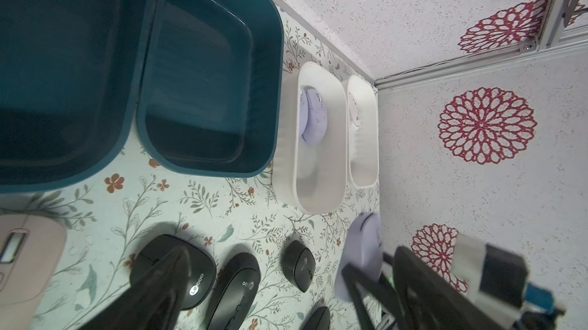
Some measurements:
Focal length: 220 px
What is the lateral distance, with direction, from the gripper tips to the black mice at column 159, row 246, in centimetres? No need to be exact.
14cm left, more or less.
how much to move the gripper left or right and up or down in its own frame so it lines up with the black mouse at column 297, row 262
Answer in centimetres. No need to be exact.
It's 1cm right and 26cm down.
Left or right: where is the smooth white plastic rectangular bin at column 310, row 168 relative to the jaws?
Right, no doubt.
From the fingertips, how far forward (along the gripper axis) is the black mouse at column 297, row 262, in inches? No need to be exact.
Something like 7in.
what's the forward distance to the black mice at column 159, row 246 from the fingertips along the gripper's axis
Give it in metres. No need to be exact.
I'd say 0.09m.
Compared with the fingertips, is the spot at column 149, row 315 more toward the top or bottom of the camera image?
The spot at column 149, row 315 is closer to the bottom edge than the fingertips.
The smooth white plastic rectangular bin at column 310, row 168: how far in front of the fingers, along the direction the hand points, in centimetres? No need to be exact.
31cm more.
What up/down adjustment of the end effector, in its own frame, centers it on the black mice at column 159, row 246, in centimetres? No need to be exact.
Shift 12cm down.
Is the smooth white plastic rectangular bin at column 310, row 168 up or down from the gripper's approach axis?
It's down in the gripper's frame.
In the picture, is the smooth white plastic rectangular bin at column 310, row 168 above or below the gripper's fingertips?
The smooth white plastic rectangular bin at column 310, row 168 appears above the gripper's fingertips in the picture.
